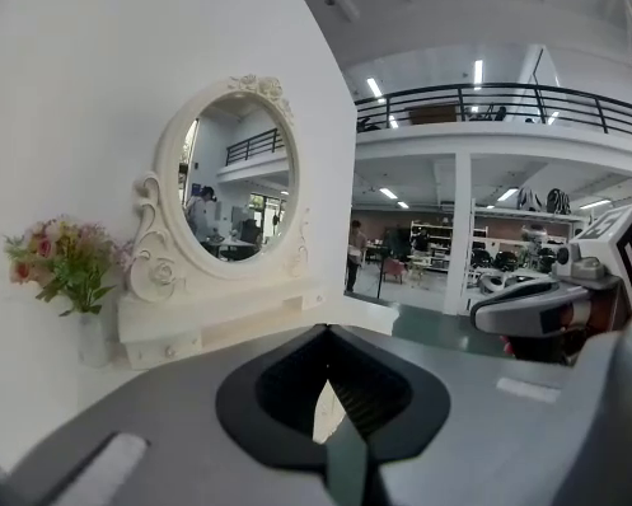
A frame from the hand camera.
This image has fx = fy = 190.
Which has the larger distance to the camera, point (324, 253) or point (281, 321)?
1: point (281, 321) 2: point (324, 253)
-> 2
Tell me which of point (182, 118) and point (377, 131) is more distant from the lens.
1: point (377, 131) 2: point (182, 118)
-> 1
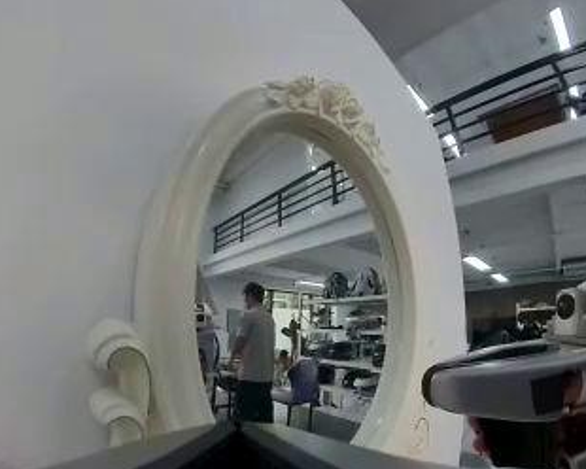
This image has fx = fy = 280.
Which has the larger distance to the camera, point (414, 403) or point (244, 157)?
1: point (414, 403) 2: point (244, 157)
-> 1
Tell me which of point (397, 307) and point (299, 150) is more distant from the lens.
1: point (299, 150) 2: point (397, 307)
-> 2
